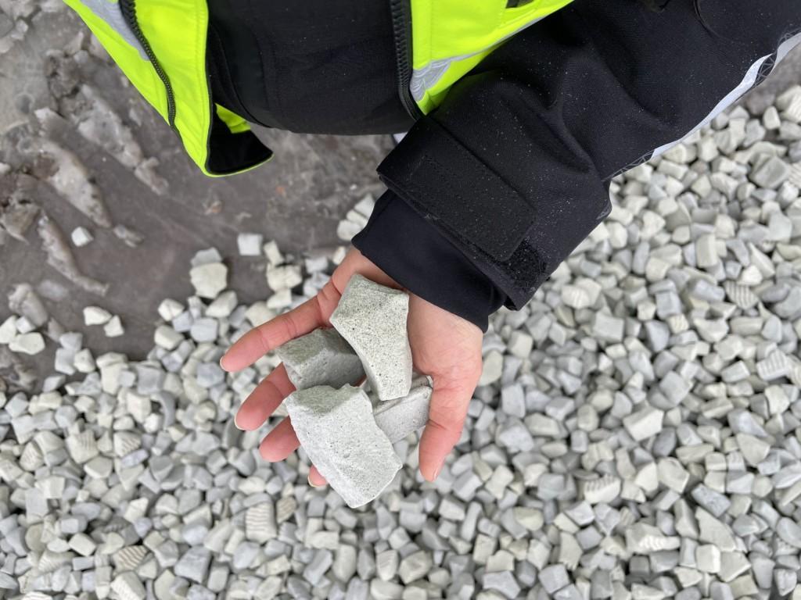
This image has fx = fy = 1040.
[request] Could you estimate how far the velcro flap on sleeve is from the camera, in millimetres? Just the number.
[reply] 599
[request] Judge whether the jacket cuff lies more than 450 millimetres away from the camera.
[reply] yes
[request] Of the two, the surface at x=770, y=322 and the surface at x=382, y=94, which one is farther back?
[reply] surface at x=770, y=322
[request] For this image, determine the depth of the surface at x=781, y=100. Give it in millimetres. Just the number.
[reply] 925
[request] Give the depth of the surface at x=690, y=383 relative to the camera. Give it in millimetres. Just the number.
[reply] 822
